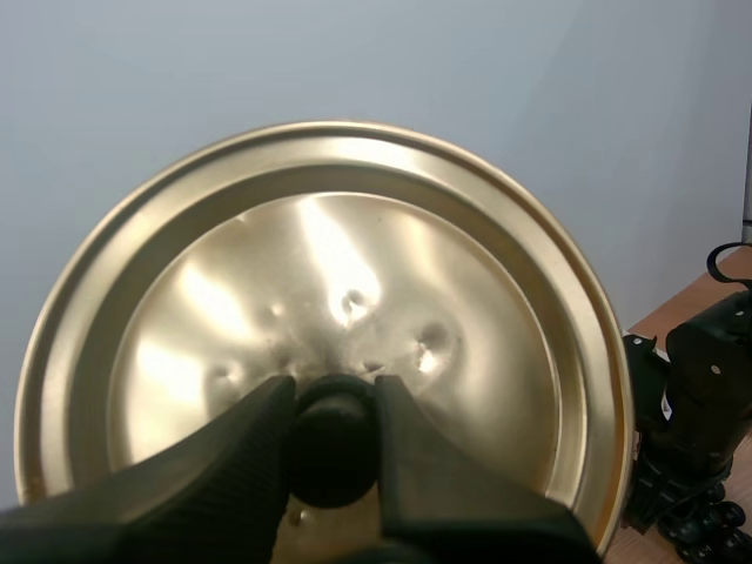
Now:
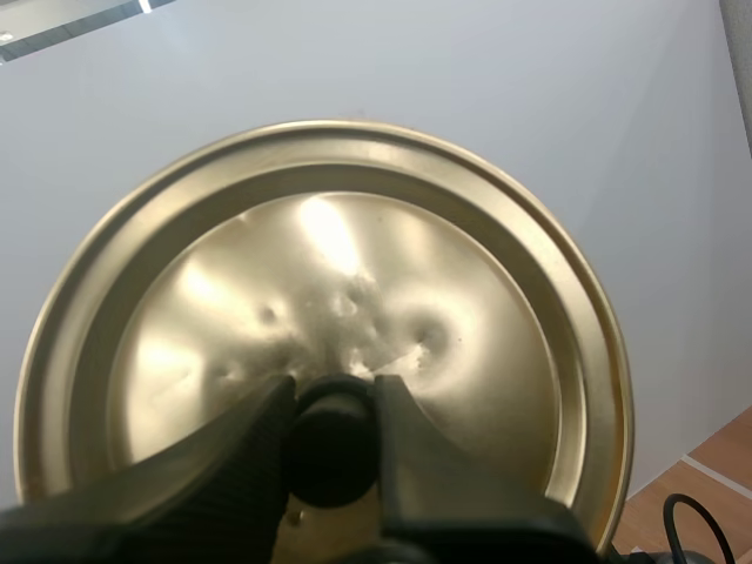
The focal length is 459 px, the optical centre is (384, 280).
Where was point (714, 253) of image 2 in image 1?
[696, 105]
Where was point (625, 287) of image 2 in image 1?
[597, 137]
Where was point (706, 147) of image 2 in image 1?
out of view
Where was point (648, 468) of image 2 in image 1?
hidden
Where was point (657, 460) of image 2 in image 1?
hidden
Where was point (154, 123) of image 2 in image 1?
out of view
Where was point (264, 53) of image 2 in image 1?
out of view
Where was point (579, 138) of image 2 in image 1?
out of view
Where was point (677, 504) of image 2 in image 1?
hidden
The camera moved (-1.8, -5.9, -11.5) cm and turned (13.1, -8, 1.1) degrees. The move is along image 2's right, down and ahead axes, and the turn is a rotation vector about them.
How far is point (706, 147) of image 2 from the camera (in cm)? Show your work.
Same point in image 1: out of view, so can't triangulate
Depth ≈ 60.2 cm
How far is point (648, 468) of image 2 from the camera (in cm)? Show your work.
Same point in image 1: hidden, so can't triangulate
Depth ≈ 66.5 cm
